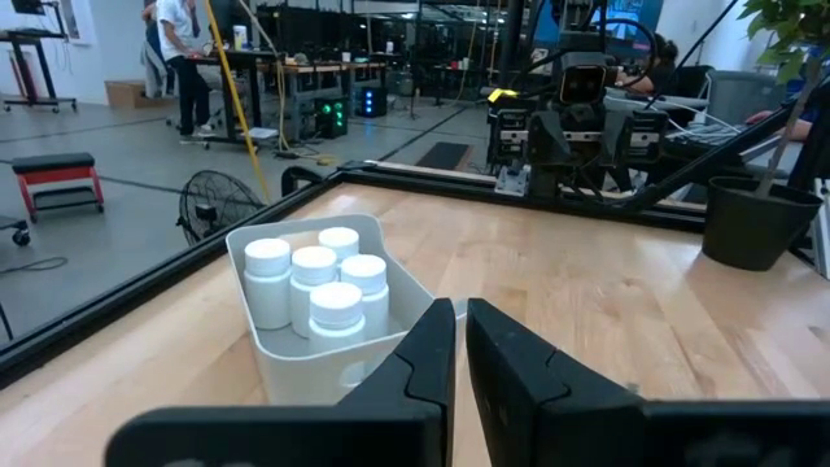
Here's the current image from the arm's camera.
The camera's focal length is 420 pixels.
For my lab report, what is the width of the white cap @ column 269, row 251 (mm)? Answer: 34 mm.
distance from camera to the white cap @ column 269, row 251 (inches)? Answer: 13.7 in.
